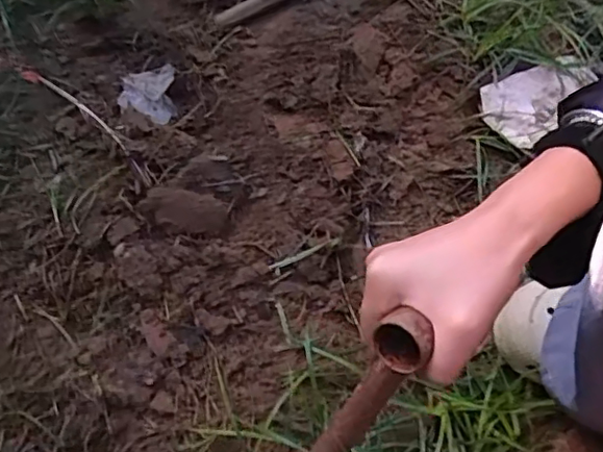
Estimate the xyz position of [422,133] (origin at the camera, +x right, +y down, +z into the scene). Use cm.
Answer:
(13.3, -10.2, 67.9)

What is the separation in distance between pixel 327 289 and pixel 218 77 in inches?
11.10

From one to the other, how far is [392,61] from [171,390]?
1.451 feet

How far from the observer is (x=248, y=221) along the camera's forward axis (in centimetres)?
59.1

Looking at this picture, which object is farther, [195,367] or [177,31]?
[177,31]

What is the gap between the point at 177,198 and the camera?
55.8 centimetres

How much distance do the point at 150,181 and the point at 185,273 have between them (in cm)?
9.8

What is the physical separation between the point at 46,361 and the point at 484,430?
359 millimetres

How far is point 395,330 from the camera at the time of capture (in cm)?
31.9

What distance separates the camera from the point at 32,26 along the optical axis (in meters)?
0.69

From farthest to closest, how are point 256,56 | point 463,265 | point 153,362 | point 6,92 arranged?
point 256,56, point 6,92, point 153,362, point 463,265

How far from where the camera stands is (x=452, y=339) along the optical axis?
1.021ft

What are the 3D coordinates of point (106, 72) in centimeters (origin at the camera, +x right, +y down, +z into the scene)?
(-21.4, -16.9, 66.5)

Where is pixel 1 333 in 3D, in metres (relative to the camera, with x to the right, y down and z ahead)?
(-0.251, 0.090, 0.504)

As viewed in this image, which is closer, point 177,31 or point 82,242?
point 82,242

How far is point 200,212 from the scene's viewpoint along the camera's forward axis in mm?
565

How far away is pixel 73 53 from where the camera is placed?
0.69 metres

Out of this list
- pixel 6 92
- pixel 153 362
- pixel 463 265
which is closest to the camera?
pixel 463 265

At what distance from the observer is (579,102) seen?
14.56 inches

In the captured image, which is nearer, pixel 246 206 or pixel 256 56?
pixel 246 206

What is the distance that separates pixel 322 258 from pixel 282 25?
332mm

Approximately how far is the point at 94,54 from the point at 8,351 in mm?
359

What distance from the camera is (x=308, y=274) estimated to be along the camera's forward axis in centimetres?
56.5
